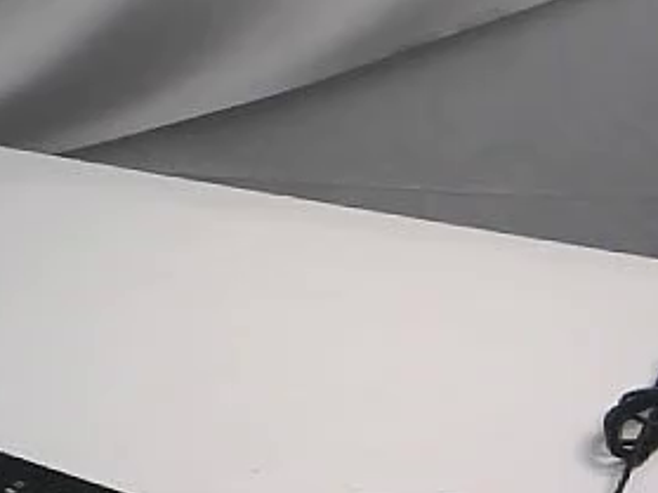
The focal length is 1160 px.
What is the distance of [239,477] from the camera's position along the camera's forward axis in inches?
18.79

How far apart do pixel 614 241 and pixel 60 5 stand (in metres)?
0.501

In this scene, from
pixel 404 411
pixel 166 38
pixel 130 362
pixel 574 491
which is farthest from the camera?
pixel 166 38

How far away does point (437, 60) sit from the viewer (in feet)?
3.091

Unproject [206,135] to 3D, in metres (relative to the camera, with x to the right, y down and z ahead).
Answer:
(-0.107, -0.097, 1.041)

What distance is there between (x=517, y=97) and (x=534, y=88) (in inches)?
0.61

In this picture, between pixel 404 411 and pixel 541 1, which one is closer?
pixel 404 411

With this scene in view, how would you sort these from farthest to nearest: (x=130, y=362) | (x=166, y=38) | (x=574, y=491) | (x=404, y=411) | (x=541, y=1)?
(x=166, y=38), (x=541, y=1), (x=130, y=362), (x=404, y=411), (x=574, y=491)

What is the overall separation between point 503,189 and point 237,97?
0.238 m

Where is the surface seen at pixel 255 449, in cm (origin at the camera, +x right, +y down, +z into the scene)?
(-3.1, 8.7, 49.5)

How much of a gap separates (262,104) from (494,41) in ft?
0.691

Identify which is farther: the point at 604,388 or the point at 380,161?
the point at 380,161

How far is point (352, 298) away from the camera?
2.043 ft

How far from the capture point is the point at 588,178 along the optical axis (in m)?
0.954

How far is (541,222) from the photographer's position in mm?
985

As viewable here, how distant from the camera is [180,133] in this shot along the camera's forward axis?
1049 mm

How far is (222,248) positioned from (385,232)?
3.83 inches

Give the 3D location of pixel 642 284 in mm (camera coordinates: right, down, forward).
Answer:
(170, 20, 621)

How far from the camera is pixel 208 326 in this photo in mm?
599

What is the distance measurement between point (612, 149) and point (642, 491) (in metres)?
0.530

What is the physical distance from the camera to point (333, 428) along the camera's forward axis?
0.507m

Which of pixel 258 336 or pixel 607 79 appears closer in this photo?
pixel 258 336

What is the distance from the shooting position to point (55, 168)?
0.818 meters
